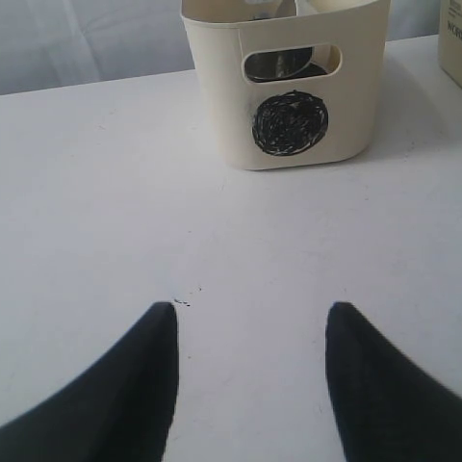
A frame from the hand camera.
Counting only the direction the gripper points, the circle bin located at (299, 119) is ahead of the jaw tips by 286 mm.
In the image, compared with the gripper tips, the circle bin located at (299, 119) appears higher.
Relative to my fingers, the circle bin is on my right.
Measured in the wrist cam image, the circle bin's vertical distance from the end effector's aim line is 5 mm up.
